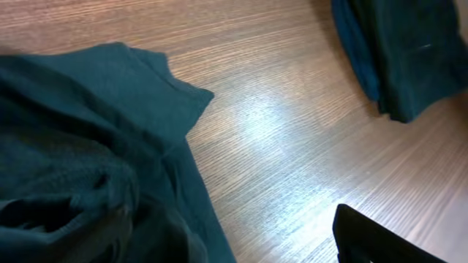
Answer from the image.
How far to go forward till I'm level with the dark fabric near x=99, y=95?
A: 12.3 cm
B: 25.6 cm
Answer: A
Is the tool tip left of the dark fabric near x=99, y=95?
A: Yes
B: No
Answer: B
in the cam frame, jaws up or down toward the dark fabric near x=99, y=95
A: up
B: down
Answer: A
